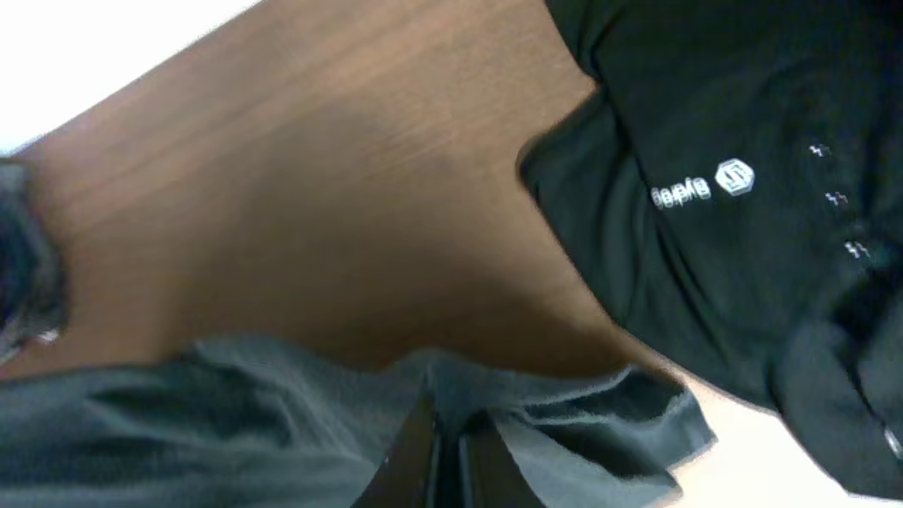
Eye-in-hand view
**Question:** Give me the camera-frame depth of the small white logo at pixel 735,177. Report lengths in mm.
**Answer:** 348 millimeters

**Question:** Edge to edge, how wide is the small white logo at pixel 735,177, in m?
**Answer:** 0.027 meters

